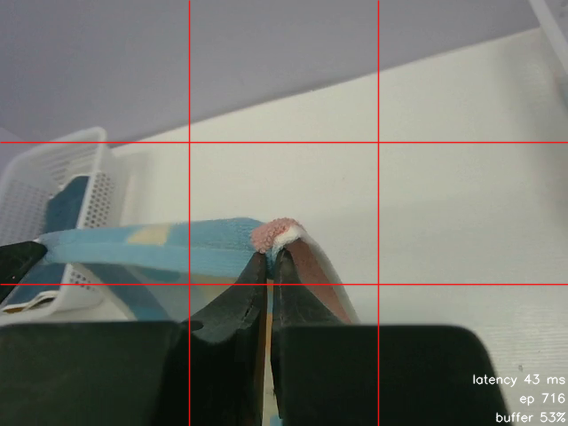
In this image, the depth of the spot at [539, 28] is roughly 52.1 cm.
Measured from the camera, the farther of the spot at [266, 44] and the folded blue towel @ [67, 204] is the folded blue towel @ [67, 204].
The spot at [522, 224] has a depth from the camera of 41.3 cm.
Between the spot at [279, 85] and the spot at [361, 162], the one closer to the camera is the spot at [361, 162].
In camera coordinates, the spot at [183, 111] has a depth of 68.5 cm.
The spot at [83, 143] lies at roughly 67.3 cm from the camera.
